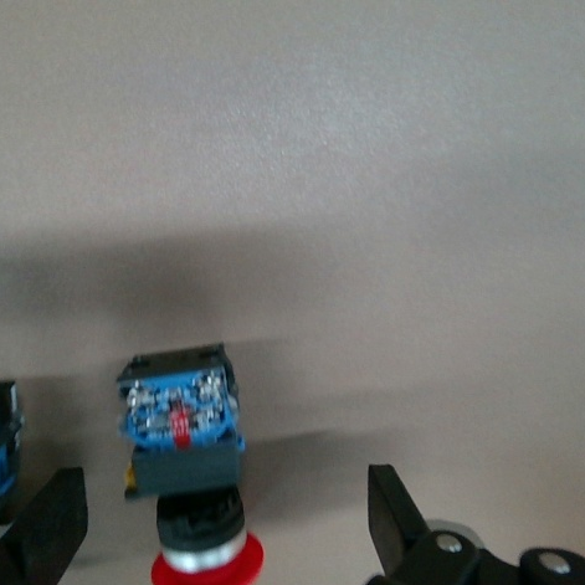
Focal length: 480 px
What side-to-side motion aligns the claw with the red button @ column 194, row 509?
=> Left by 10 mm
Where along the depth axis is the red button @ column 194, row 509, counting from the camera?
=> 155 mm
